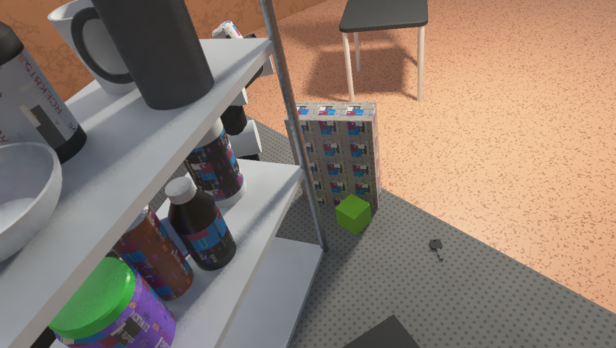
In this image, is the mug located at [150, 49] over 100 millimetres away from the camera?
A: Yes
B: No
A
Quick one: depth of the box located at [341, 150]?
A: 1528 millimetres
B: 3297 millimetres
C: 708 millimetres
C
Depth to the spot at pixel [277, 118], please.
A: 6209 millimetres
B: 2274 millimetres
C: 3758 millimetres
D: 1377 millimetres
B
